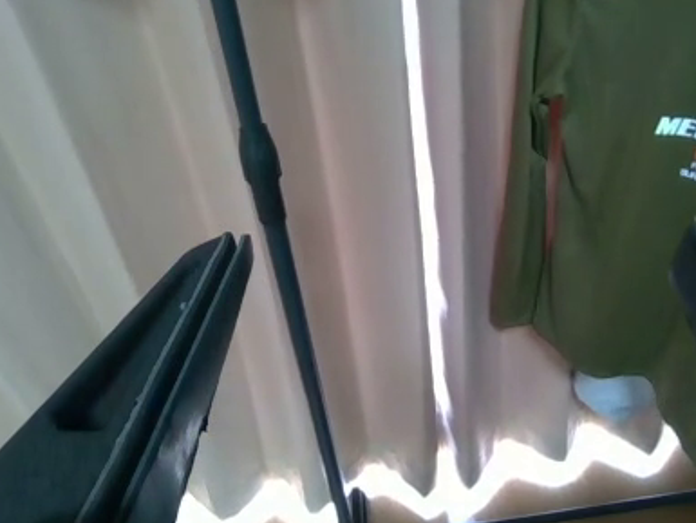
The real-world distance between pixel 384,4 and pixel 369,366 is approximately 23.2 in.
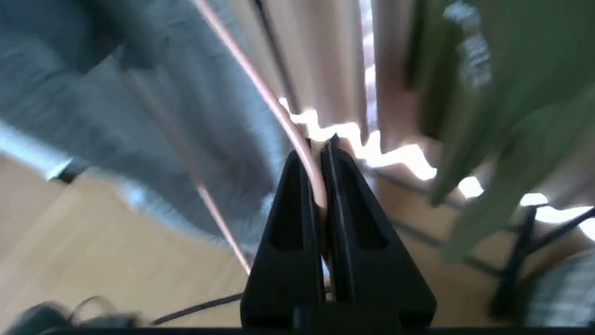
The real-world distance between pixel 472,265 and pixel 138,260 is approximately 50.1 in.
